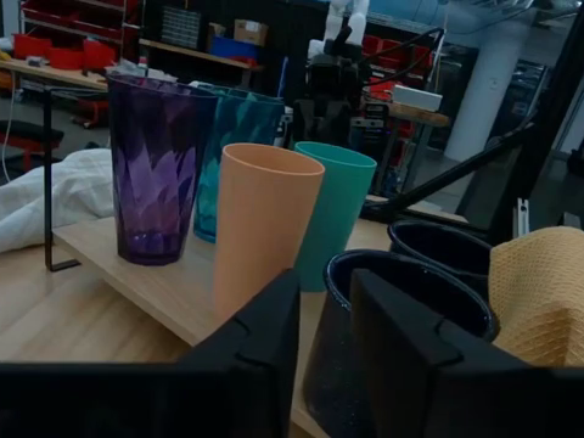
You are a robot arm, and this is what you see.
Tell me the distance between the camera and point (537, 71).
Options: 2275.1 centimeters | 492.3 centimeters | 1058.4 centimeters | 229.0 centimeters
Answer: 492.3 centimeters
Please identify which of point (192, 163) and point (344, 56) is nearest the camera.
Options: point (192, 163) | point (344, 56)
Answer: point (192, 163)
Looking at this photo, is point (257, 208) farther from the camera than point (447, 215)?
Options: Yes | No
Answer: No
Depth reading at point (470, 102)?
Options: 260.9 centimeters | 998.2 centimeters | 1952.5 centimeters | 510.3 centimeters
Answer: 510.3 centimeters
